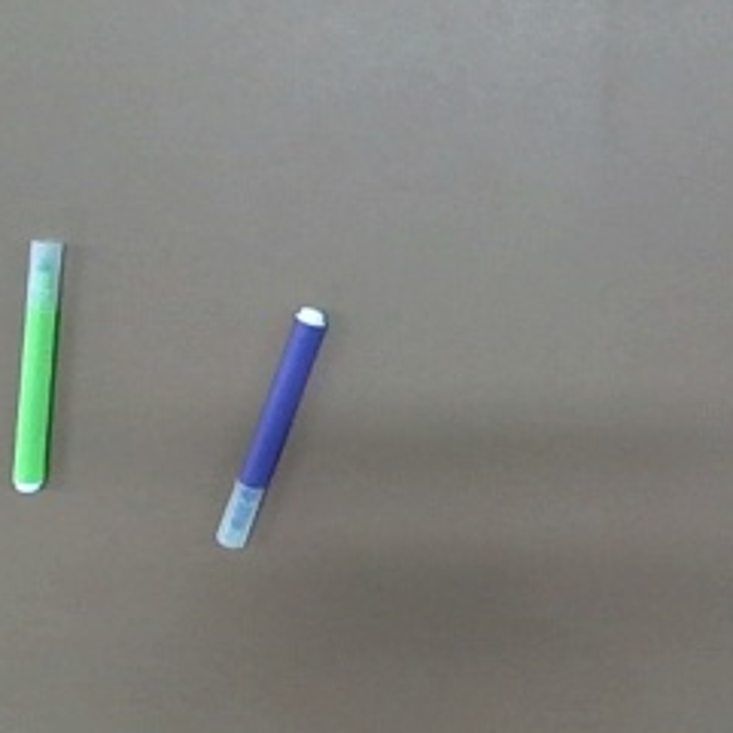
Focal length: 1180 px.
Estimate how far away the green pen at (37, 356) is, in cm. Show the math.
Actual span ≈ 12.7 cm
Edges: (28, 491), (46, 243)
Span in the image = √((46 - 28)² + (491 - 243)²) = 249 px
Distance = focal length · actual span / span in the image = 1180 · 12.7 / 249 = 60.2 cm
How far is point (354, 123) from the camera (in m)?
0.567
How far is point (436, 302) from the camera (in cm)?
57.9
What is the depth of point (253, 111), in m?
0.568
